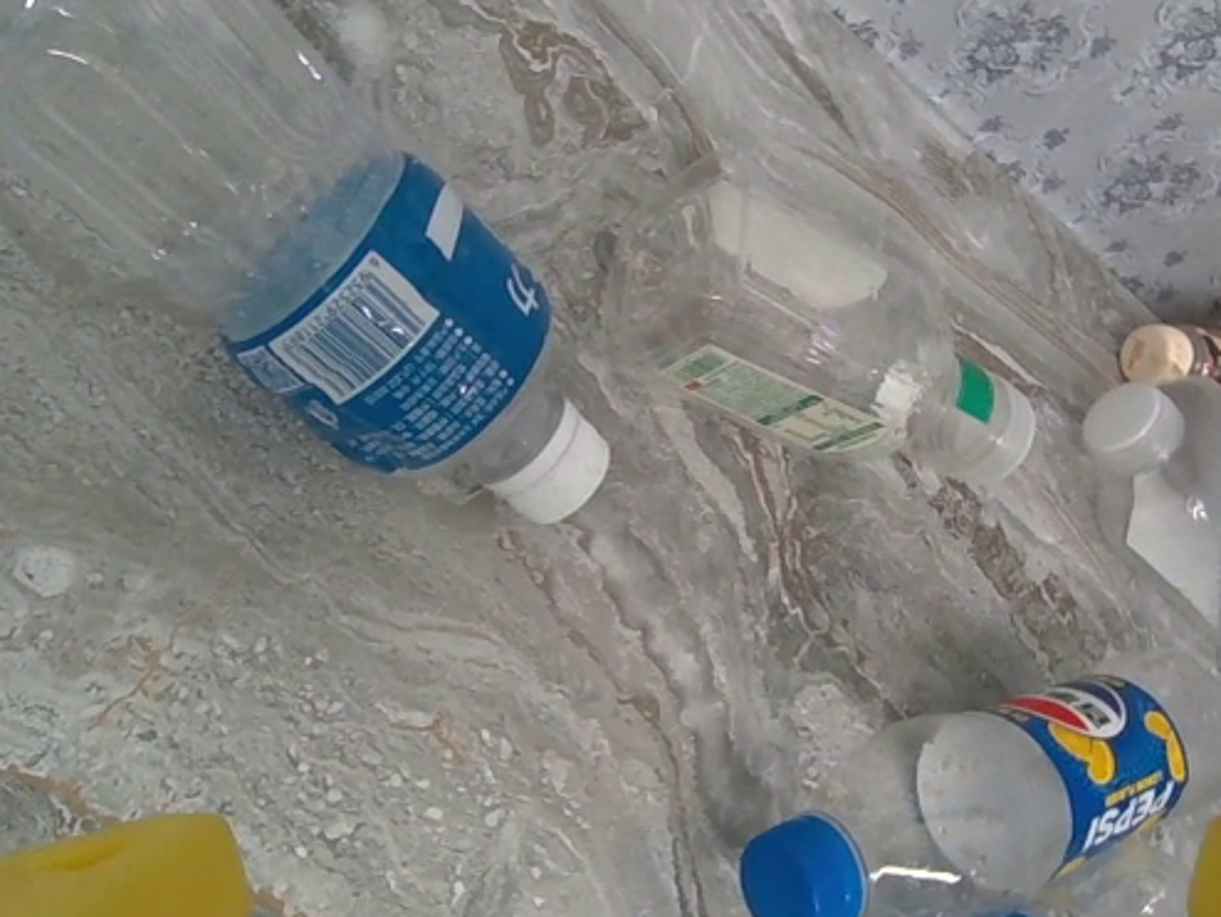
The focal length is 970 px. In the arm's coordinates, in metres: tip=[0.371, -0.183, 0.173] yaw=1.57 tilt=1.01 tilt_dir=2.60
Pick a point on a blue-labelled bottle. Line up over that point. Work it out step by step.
Blue-labelled bottle: pixel (962, 811)
Going straight down, the gripper lands at: (256, 870)
Offset right in the picture: about 0.170 m
Offset up in the picture: about 0.016 m
Picture right, in the arm's axes = (cos(yaw), sin(yaw)) = (cos(1.57), sin(1.57)) = (0.001, 1.000)
Picture up, in the arm's axes = (-sin(yaw), cos(yaw)) = (-1.000, 0.001)
Move = offset right * picture right + offset up * picture up = 0.170 * (0.001, 1.000) + 0.016 * (-1.000, 0.001) = (-0.016, 0.170) m
Target = tip + move = (0.371, -0.183) + (-0.016, 0.170) = (0.355, -0.013) m
Distance to move = sqrt((-0.016)^2 + 0.170^2) = 0.171 m
Lined up to begin with (within 0.02 m)? 0.171 >= 0.02, so no
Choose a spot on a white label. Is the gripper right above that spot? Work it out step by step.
White label: pixel (764, 399)
Going straight down, the gripper lands at: (256, 870)
Offset right in the picture: about 0.116 m
Offset up in the picture: about 0.135 m
Picture right, in the arm's axes = (cos(yaw), sin(yaw)) = (cos(1.57), sin(1.57)) = (0.001, 1.000)
Picture up, in the arm's axes = (-sin(yaw), cos(yaw)) = (-1.000, 0.001)
Move = offset right * picture right + offset up * picture up = 0.116 * (0.001, 1.000) + 0.135 * (-1.000, 0.001) = (-0.135, 0.116) m
Target = tip + move = (0.371, -0.183) + (-0.135, 0.116) = (0.236, -0.067) m
Distance to move = sqrt((-0.135)^2 + 0.116^2) = 0.178 m
Lined up (within 0.02 m)? 0.178 >= 0.02, so no
